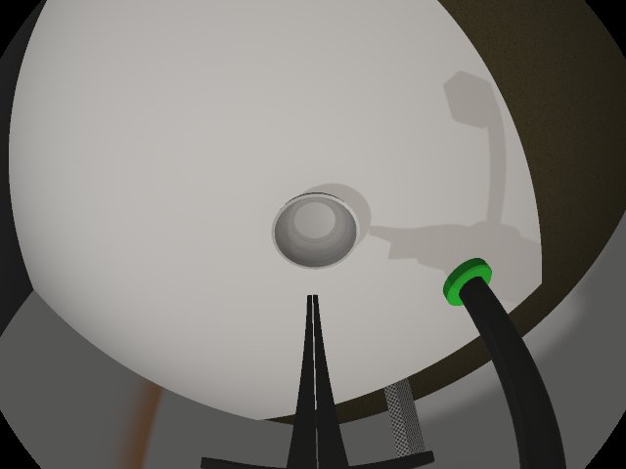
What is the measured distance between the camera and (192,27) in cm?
12.4

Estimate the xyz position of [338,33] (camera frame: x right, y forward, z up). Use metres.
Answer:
(0.023, 0.140, 0.178)

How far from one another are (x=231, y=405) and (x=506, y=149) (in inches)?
42.07

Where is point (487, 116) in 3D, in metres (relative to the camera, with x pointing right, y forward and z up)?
(0.198, 0.173, 0.133)

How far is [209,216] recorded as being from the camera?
233 millimetres

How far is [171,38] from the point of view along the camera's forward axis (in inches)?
4.98

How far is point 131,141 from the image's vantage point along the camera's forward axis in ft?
0.585

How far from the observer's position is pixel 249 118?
182mm

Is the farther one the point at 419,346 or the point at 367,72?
the point at 419,346

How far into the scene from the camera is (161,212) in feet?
0.747

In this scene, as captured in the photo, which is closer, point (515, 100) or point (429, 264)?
point (429, 264)

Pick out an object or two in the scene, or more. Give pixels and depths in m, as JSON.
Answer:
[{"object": "bowl", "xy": [315, 231], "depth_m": 0.242}]

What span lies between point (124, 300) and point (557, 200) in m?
2.553

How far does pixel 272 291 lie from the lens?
29.6 cm

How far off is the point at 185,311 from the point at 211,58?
36.6cm

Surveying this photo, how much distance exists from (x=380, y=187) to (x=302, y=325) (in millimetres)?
245

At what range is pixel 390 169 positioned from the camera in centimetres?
21.1

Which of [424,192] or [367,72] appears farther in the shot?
[424,192]
